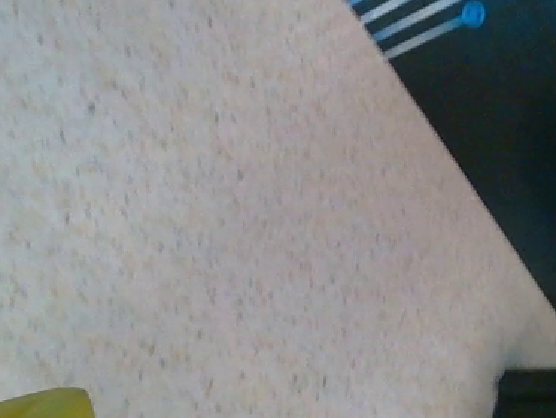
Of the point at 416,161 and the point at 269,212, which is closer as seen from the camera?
the point at 269,212

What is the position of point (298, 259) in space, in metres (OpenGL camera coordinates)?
(0.014, -0.032, -0.372)

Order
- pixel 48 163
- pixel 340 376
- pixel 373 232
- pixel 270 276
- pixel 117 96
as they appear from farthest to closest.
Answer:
pixel 373 232 → pixel 340 376 → pixel 270 276 → pixel 117 96 → pixel 48 163

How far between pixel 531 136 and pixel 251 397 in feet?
1.10

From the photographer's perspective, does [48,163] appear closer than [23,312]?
No

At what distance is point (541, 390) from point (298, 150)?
0.982 feet

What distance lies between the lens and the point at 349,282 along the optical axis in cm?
40.0

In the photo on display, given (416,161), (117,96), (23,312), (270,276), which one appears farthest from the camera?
(416,161)

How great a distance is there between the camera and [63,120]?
0.925 ft

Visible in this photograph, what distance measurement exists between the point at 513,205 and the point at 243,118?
0.32 meters

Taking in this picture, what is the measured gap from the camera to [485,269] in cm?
54.3

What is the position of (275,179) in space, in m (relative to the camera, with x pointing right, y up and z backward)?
(-0.001, 0.018, -0.371)

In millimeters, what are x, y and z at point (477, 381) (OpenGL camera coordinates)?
(174, -150, -493)

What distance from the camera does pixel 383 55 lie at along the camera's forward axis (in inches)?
19.40

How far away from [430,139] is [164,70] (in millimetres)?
277

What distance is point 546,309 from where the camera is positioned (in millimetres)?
625

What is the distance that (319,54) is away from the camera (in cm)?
43.0

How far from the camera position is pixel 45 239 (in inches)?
10.44

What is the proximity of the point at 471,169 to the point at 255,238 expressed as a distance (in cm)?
28.3

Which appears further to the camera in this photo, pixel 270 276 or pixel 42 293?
pixel 270 276

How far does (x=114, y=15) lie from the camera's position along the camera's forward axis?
0.31m

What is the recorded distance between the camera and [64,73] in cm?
28.7

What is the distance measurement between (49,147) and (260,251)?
0.432 feet
